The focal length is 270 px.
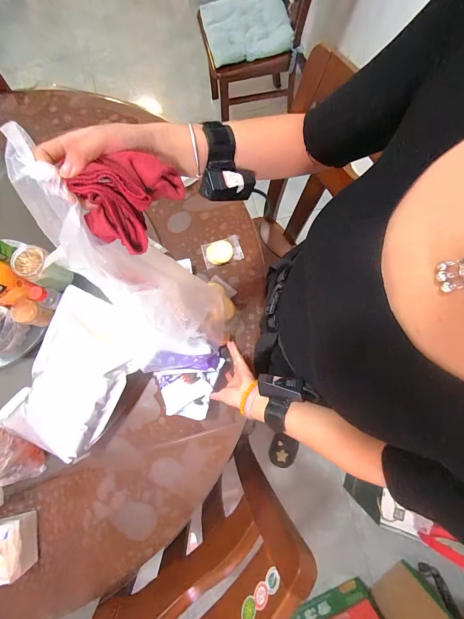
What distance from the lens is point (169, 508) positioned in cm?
56.4

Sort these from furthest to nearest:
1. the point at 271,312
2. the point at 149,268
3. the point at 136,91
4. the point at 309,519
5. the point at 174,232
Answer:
the point at 136,91
the point at 309,519
the point at 174,232
the point at 271,312
the point at 149,268

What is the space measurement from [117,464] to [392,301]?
2.093 feet

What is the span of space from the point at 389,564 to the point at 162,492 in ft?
4.206

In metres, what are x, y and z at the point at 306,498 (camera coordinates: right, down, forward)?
(0.348, 0.883, 1.263)

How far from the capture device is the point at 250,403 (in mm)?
452

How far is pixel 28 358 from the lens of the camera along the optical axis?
26.42 inches

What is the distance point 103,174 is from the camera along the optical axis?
0.859ft

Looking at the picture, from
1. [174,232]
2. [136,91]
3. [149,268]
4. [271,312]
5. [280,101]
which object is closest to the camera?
[149,268]

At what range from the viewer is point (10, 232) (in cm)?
100.4

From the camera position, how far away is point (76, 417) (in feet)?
1.699

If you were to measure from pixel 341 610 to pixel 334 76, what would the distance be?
177.1 cm

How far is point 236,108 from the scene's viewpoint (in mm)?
1529

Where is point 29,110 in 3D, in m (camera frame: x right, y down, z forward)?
(-0.609, -0.601, 0.813)

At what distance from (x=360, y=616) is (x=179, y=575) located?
99.6cm

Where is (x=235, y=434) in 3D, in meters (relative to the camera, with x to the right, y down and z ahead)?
(0.007, 0.274, 0.593)

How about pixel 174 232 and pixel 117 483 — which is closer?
pixel 117 483

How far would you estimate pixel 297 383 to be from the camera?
41.2 cm

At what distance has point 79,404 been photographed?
1.712ft

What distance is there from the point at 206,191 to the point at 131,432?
0.532 meters

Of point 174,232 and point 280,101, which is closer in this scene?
point 174,232

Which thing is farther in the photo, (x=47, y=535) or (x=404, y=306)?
(x=47, y=535)

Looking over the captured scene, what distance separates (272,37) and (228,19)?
0.214 meters
